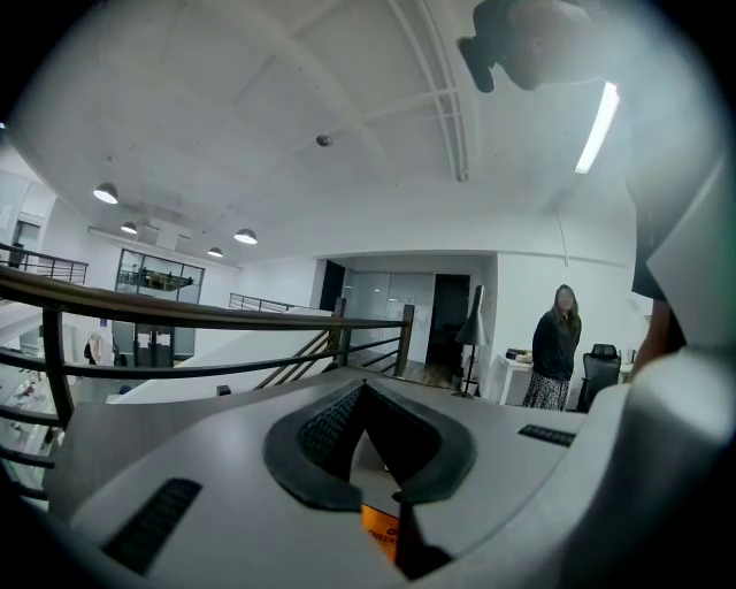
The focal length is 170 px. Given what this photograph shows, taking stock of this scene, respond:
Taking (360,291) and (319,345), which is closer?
(319,345)

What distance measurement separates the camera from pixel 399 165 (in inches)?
101.33

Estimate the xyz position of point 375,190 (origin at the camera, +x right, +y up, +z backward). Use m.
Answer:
(0.216, 2.165, -3.257)

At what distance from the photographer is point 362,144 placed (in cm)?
224.4

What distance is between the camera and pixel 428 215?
2684 millimetres

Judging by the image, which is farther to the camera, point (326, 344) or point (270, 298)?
point (270, 298)

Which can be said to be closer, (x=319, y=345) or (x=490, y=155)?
(x=490, y=155)

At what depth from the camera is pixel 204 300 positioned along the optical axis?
549.1cm

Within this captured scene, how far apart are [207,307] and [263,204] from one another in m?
4.676

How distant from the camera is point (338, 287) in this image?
5.156 meters

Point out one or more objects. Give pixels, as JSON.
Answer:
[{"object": "packet", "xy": [383, 530]}, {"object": "person", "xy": [556, 361]}]

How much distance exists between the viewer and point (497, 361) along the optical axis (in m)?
1.957

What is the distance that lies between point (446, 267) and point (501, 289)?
7.599ft

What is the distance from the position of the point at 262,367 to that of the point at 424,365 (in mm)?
4051

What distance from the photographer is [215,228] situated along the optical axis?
481.2 cm

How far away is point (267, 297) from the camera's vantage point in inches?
200.89

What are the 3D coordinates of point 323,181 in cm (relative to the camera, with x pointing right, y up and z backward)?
(-85.8, 238.2, -319.2)

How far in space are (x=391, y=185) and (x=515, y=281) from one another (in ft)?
9.077
